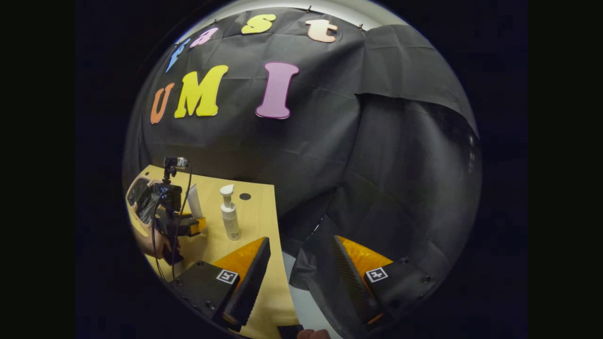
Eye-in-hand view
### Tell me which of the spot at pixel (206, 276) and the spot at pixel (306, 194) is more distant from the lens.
The spot at pixel (306, 194)

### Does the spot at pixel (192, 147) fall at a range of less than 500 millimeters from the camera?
Nope

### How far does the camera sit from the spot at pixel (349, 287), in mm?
Around 85 millimeters

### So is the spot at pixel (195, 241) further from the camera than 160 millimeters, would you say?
Yep

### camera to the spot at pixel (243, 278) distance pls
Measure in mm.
Around 74 millimeters

